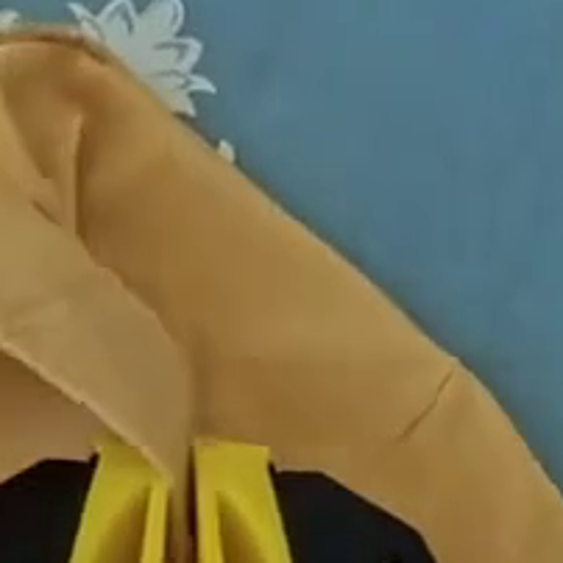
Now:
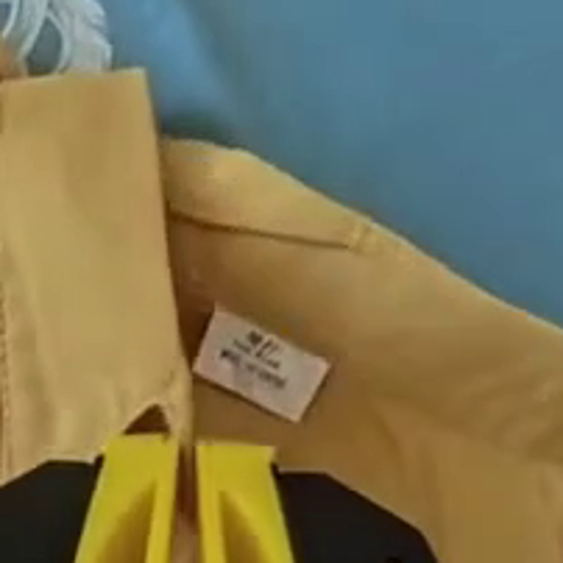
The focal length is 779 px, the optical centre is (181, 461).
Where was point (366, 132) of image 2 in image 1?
out of view
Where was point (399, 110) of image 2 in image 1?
out of view
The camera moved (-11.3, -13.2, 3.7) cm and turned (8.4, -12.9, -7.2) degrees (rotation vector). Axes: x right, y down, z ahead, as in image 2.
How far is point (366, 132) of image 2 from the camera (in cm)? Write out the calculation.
Match in image 1: out of view, so can't triangulate
Estimated depth ≈ 27.6 cm
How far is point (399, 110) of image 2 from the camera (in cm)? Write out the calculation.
Match in image 1: out of view, so can't triangulate
Estimated depth ≈ 27.8 cm
